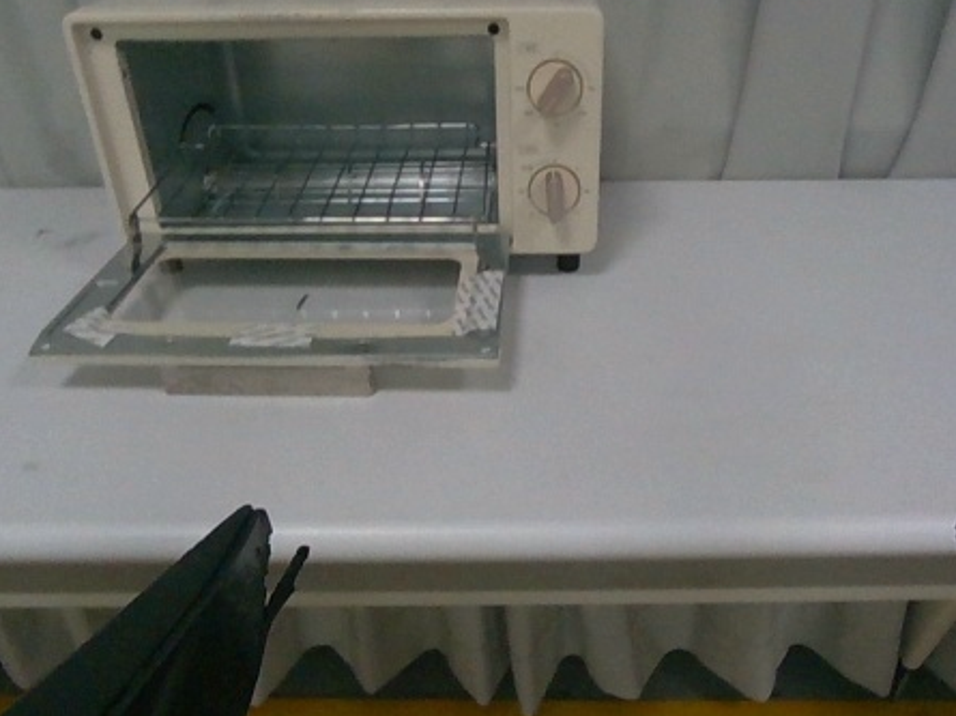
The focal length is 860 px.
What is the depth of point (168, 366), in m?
0.546
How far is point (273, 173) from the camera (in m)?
0.739
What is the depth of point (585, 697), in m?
1.152
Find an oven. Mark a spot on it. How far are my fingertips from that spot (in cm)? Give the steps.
Where the fingertips would meet: at (579, 512), depth ≈ 10.0 cm
Oven: at (336, 147), depth ≈ 76.7 cm
Ahead = object depth - fingertip depth = 76.7 - 10.0 = 66.7 cm
Right of the fingertips ≈ -16.6 cm
Down from the fingertips ≈ -17.7 cm
Distance = √(ahead² + right² + down²) = √(66.7² + (-16.6)² + (-17.7)²) = 71.0 cm
